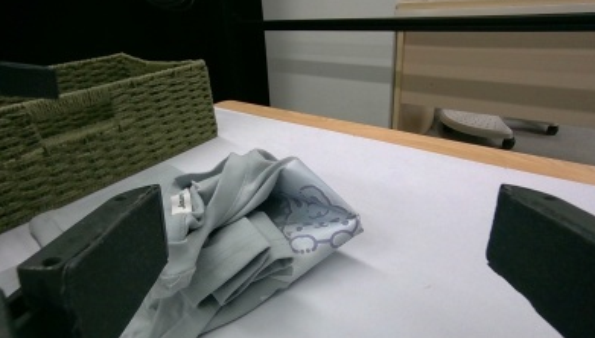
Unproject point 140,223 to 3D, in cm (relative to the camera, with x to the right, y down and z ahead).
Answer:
(-3.8, 1.3, 7.9)

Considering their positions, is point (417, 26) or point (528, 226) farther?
point (417, 26)

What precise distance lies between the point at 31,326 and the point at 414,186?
35.0 centimetres

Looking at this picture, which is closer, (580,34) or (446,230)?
(446,230)

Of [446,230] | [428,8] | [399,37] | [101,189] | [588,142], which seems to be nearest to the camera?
[446,230]

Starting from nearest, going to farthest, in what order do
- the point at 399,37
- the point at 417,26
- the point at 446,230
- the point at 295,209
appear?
the point at 295,209 → the point at 446,230 → the point at 417,26 → the point at 399,37

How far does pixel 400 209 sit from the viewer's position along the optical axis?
323 mm

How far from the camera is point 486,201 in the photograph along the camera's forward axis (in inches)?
12.89

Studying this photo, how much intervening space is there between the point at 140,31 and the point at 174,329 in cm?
146.9

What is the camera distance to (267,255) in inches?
8.26

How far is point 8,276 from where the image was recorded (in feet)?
0.91

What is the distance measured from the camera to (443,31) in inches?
39.46

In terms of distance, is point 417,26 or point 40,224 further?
point 417,26

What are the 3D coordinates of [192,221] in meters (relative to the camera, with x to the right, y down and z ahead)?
(-0.063, 0.031, 0.197)

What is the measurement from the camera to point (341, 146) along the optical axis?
46.2 cm

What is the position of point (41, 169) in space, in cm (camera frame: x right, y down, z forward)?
(-27.8, 0.1, 35.5)

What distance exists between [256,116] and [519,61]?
3.552ft

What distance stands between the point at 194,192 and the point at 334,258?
0.12m

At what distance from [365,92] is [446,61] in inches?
14.43

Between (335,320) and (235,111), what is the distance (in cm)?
48.7

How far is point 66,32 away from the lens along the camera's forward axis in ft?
3.78

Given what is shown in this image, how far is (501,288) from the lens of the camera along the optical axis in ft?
0.76

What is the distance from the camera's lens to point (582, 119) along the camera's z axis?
3.752ft
